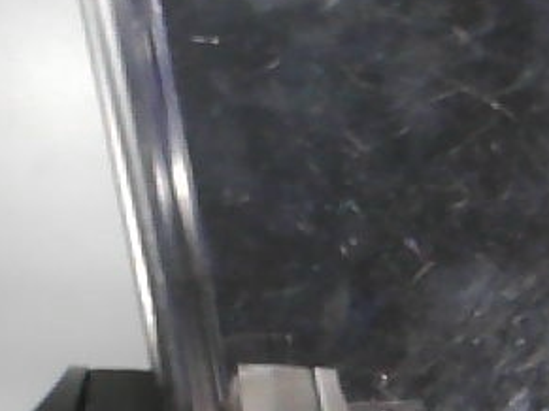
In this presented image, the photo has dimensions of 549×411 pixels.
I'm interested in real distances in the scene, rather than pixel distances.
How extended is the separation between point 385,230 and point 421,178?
14mm

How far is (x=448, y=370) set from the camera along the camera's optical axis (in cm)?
20.2

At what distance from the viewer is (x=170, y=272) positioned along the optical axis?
16.0cm

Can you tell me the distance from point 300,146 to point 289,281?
2.8 centimetres

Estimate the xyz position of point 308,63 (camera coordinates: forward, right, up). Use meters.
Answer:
(0.196, 0.007, 0.030)

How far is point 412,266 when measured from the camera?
0.679ft

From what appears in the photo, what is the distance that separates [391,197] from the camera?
205 millimetres

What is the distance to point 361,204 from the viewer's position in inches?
7.94

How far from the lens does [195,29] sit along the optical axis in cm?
18.2

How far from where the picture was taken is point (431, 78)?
206 millimetres

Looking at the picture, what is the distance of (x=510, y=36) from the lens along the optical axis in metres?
0.209

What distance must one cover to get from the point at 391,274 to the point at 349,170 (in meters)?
0.024

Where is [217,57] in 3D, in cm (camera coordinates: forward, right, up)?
(18.6, -1.1, 3.0)

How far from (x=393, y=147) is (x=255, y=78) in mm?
36

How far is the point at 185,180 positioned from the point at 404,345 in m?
0.062

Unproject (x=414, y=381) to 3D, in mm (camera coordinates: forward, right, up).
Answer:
(200, 29, -37)

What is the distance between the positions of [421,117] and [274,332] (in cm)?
5.7

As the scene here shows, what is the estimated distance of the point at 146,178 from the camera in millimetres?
161
